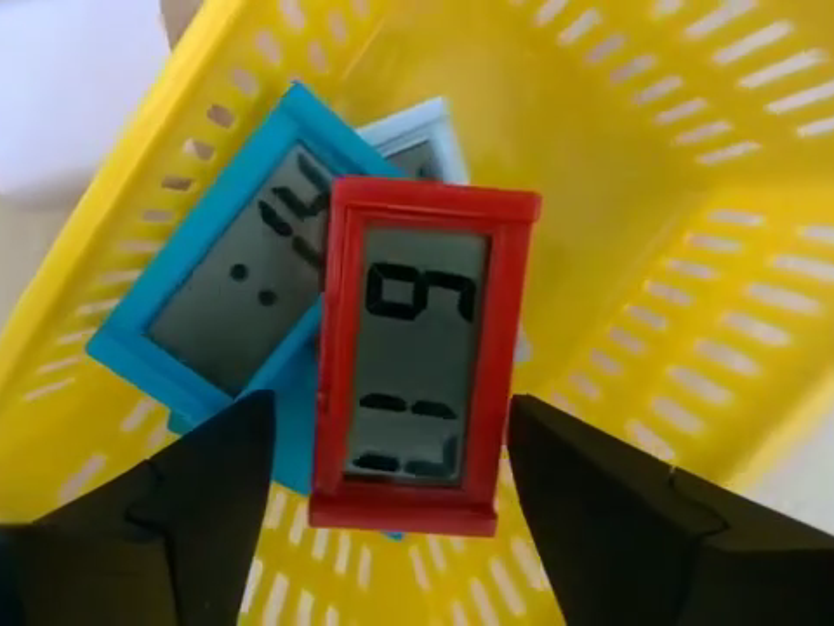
**In a horizontally flipped copy of this photo, is the white block at (56, 94) to the right or left of the grey display at (417, 355)?**
right

**Plotting raw top-origin pixel (x, y) centers on a standard y-up chart, which point sits nearer the chart's top, the white block at (56, 94) or the grey display at (417, 355)?**
the grey display

**Turn this picture upside down. Is the white block at (56, 94) then on the right or left of the grey display at (417, 355)?**
right

**If you had to point to where the yellow tray at (680, 228) is, would you point right or left of centre?**
right

